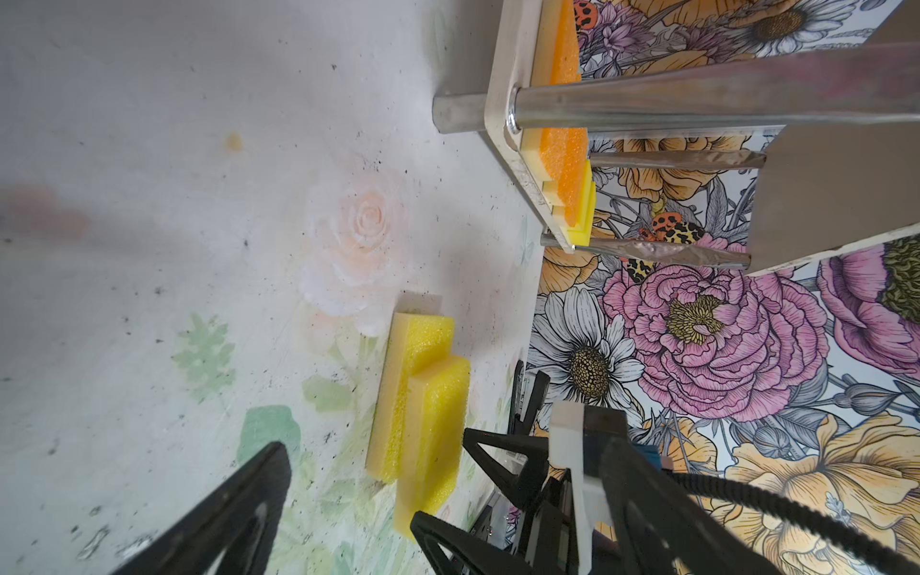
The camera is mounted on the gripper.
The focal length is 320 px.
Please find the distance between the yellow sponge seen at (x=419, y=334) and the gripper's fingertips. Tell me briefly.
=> About 15.2 cm straight-line.
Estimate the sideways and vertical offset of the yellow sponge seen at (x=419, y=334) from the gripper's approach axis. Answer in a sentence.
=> Move the gripper 2.3 cm left and 5.8 cm down.
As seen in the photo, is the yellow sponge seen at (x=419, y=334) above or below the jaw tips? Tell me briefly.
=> The yellow sponge seen at (x=419, y=334) appears above the jaw tips in the photo.
